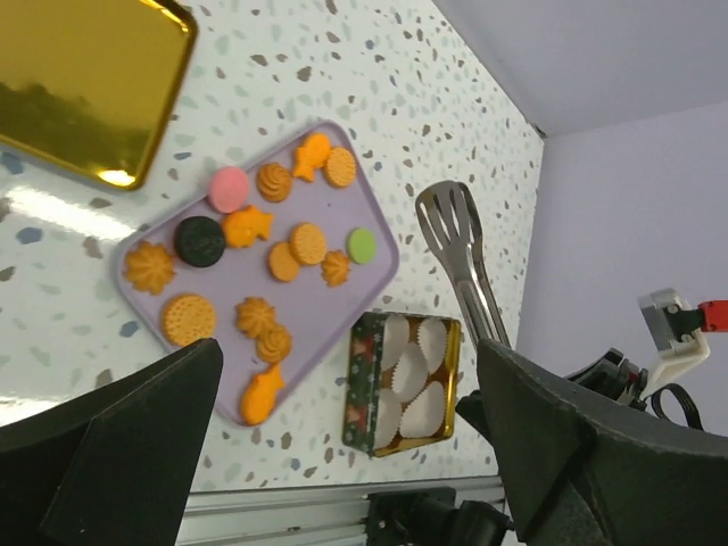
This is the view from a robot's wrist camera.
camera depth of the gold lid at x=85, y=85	13.4 inches
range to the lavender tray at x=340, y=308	21.1 inches
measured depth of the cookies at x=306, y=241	18.9 inches
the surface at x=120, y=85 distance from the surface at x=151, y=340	8.4 inches
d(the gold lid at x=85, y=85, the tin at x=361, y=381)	15.5 inches
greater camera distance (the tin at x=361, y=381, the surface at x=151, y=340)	the tin at x=361, y=381
